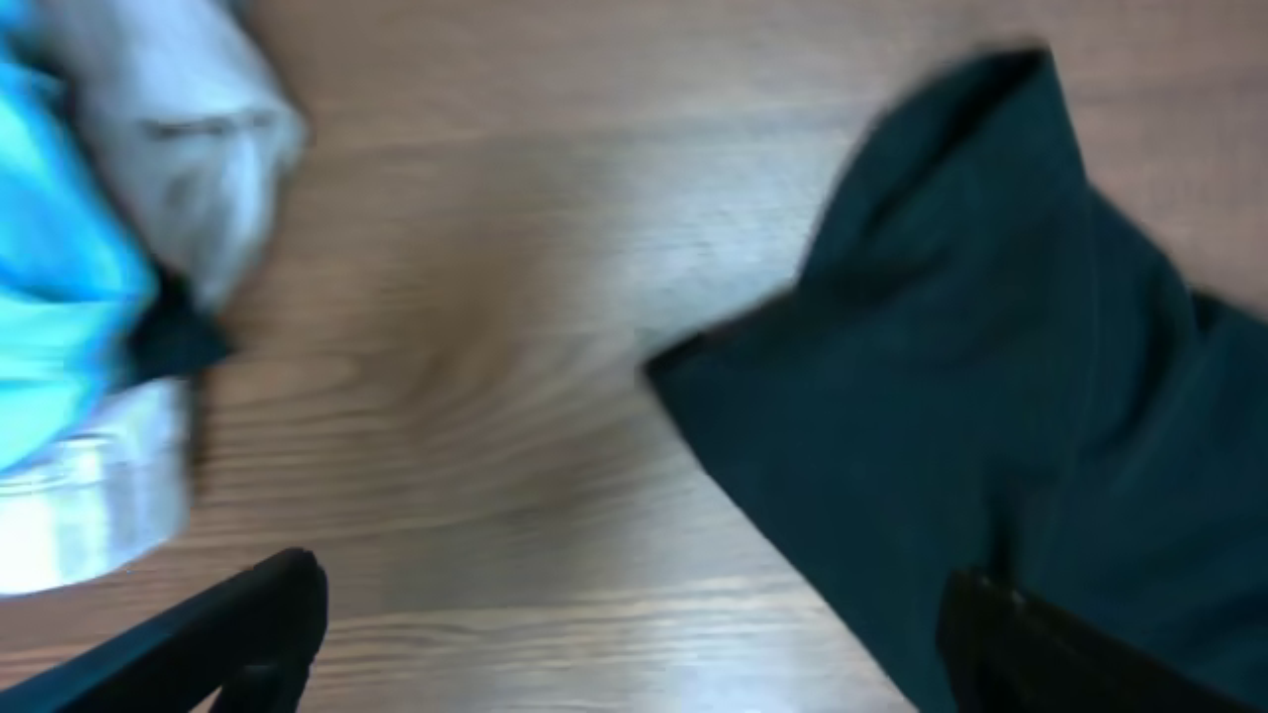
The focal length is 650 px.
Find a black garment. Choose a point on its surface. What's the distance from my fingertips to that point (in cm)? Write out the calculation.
Where the fingertips would meet: pixel (630, 585), depth ≈ 9.5 cm
Black garment: pixel (983, 407), depth ≈ 30.0 cm
Ahead = object depth - fingertip depth = 30.0 - 9.5 = 20.5 cm
Right of the fingertips ≈ 16.4 cm
Down from the fingertips ≈ -1.1 cm
Distance = √(ahead² + right² + down²) = √(20.5² + 16.4² + (-1.1)²) = 26.3 cm
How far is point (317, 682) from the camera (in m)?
0.30
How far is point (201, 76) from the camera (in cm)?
22.2
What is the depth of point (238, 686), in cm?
8.1
